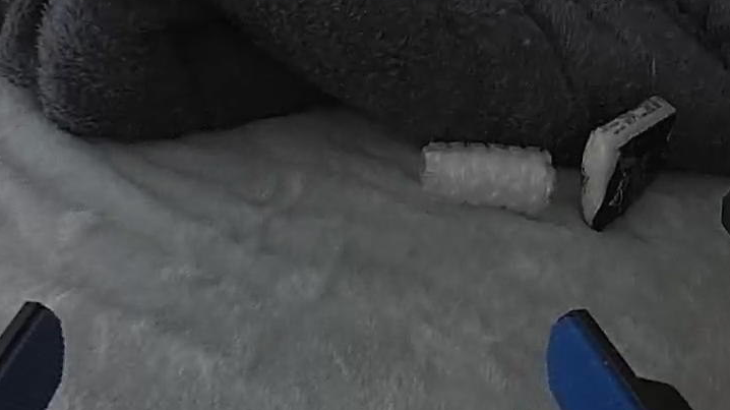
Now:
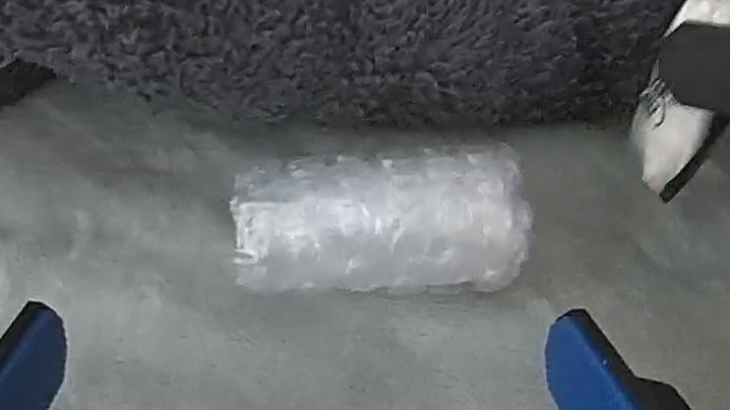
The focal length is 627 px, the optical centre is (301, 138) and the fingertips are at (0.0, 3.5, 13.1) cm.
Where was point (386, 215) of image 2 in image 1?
[490, 164]
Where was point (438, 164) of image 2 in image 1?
[514, 150]
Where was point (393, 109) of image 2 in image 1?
[494, 135]
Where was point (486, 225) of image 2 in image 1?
[533, 173]
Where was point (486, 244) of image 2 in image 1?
[533, 183]
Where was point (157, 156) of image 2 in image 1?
[370, 147]
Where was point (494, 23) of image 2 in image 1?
[546, 99]
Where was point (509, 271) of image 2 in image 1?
[543, 199]
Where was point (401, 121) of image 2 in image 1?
[497, 142]
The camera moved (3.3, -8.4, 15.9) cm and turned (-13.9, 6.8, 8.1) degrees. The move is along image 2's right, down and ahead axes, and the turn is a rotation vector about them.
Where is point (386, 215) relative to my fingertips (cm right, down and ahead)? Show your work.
Same point in image 1: (490, 164)
Lens distortion: small
With the camera's turn undone = (490, 164) rotated by (13.9, -6.8, -8.1) degrees = (406, -10)
Parallax in y = -10 − 215 = -225 px
Pixels from centre = -10 − 138 = -148 px
Depth = (focal length × move down − pixels from centre × move ahead) / parallax = (627 × (-8.4) − (-148) × 15.9) / (-225) = (-5266.8 − (-2353.2)) / (-225) = -2913.6 / (-225) = 12.9 cm
Right of the camera = (x − centre x) × depth / focal length = (386 − 301) × 12.9 / 627 = 1.7 cm
Down from the camera = (y − centre y) × depth / focal length = (215 − 138) × 12.9 / 627 = 1.6 cm
Offset = (right, down, depth) − fingertips = (1.7, 1.6, 12.9) − (0.0, 3.5, 13.1) = (1.7, -1.9, -0.2) cm
Would the fingertips close on that exact spot? no
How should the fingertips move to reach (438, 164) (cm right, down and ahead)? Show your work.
Same point in image 1: (514, 150)
Lens distortion: small
With the camera's turn undone = (514, 150) rotated by (13.9, -6.8, -8.1) degrees = (428, -27)
Parallax in y = -27 − 164 = -191 px
Pixels from centre = -27 − 138 = -165 px
Depth = (focal length × move down − pixels from centre × move ahead) / parallax = (627 × (-8.4) − (-165) × 15.9) / (-191) = (-5266.8 − (-2623.5)) / (-191) = -2643.3 / (-191) = 13.8 cm
Right of the camera = (x − centre x) × depth / focal length = (438 − 301) × 13.8 / 627 = 3.0 cm
Down from the camera = (y − centre y) × depth / focal length = (164 − 138) × 13.8 / 627 = 0.6 cm
Offset = (right, down, depth) − fingertips = (3.0, 0.6, 13.8) − (0.0, 3.5, 13.1) = (3.0, -2.9, 0.7) cm
Would the fingertips close on that exact spot? no
